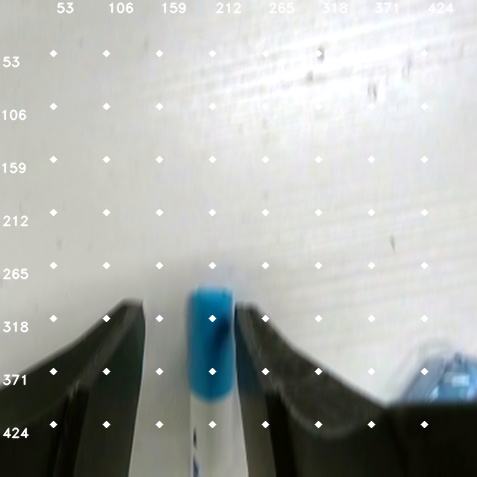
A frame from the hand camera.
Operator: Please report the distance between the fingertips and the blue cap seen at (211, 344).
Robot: roughly 0.5 inches
